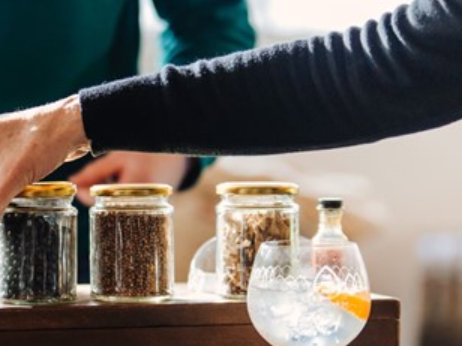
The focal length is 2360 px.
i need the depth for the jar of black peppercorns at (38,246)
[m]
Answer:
About 2.05 m.
